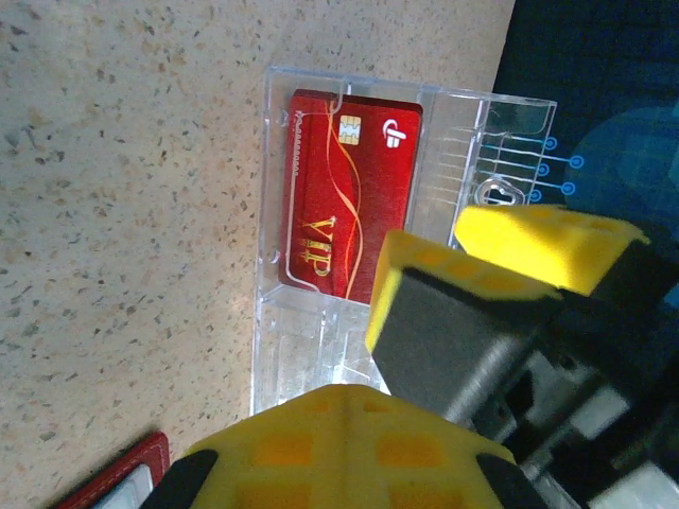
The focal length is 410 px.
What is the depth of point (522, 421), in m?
0.098
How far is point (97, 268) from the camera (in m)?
0.117
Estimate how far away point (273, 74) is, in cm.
16.1
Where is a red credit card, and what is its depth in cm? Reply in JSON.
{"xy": [350, 164], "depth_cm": 17.3}
